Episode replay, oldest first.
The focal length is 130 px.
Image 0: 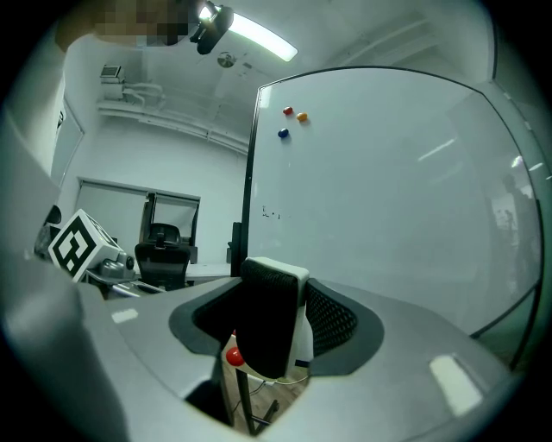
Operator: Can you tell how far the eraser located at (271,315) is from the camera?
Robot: About 0.09 metres
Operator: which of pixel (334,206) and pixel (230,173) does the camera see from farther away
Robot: Pixel (230,173)
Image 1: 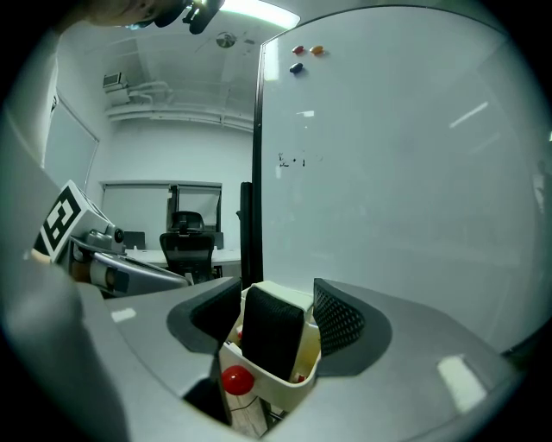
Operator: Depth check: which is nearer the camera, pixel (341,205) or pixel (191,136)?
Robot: Pixel (341,205)
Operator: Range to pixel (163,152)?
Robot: About 1.58 metres
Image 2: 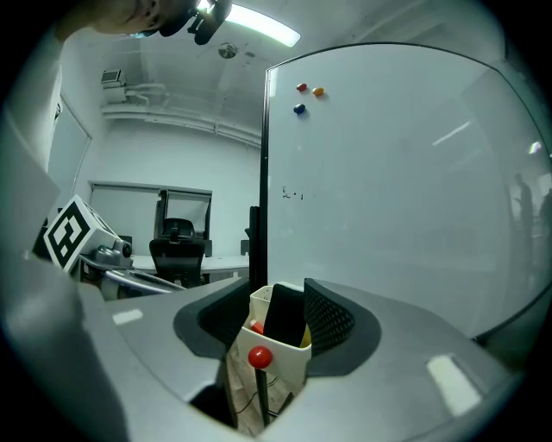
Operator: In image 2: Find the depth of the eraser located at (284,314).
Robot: About 0.14 metres
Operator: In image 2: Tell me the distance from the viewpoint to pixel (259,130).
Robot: About 2.08 metres
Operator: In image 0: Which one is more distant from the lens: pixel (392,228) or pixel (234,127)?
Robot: Pixel (234,127)
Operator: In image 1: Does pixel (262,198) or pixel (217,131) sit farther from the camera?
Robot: Pixel (217,131)
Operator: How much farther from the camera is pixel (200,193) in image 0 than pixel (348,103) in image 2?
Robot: 1.77 metres
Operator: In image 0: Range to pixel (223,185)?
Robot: About 2.20 metres
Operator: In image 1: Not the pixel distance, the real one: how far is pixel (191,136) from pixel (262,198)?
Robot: About 2.46 metres
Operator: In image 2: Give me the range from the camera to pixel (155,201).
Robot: About 1.64 metres
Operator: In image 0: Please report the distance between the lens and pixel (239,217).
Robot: About 2.36 metres
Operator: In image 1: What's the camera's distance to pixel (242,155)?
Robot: About 2.13 metres
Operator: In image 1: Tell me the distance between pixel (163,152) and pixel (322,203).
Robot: About 2.58 metres
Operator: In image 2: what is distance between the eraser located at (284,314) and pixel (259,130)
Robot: About 2.60 metres
